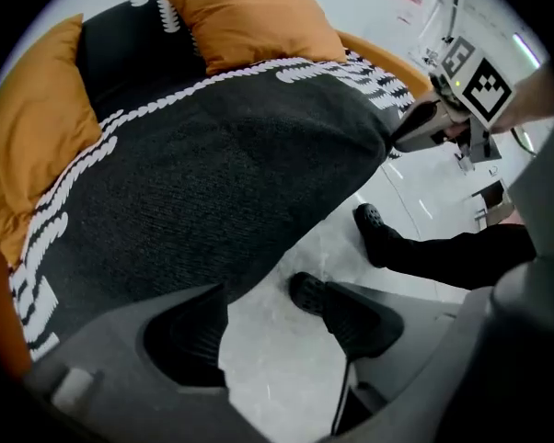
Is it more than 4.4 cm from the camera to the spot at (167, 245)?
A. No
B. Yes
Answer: B
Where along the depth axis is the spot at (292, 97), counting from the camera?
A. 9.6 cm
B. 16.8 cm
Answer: B
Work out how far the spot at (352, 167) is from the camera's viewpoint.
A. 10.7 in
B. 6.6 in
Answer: B
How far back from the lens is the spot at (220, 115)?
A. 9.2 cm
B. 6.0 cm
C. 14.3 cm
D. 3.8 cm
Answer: C
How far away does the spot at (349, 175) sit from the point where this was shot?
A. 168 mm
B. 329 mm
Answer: A
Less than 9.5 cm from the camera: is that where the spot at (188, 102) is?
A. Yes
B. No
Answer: B
